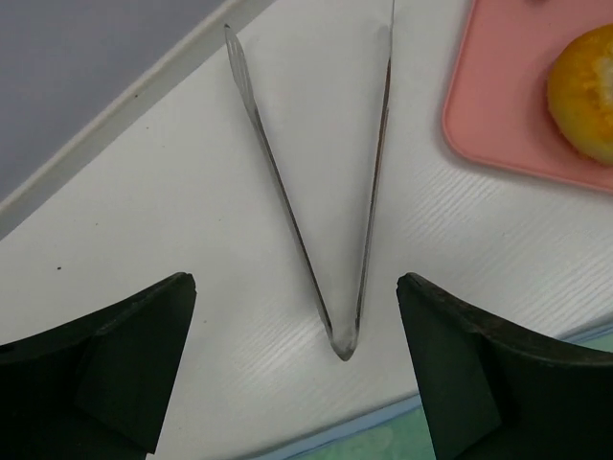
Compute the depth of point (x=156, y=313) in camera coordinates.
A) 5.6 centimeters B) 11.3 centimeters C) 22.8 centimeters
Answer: B
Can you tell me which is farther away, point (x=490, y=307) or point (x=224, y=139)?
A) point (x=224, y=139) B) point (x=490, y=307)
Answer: A
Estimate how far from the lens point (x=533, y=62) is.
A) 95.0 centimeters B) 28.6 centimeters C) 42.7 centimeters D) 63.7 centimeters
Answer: B
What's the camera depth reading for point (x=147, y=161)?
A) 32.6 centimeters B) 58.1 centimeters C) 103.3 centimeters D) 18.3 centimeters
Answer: A
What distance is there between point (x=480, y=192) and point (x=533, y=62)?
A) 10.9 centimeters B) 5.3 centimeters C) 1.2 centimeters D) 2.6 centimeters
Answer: A
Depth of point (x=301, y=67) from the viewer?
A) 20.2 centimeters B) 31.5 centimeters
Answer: B
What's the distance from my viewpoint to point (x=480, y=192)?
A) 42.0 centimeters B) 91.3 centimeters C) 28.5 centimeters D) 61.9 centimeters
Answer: C
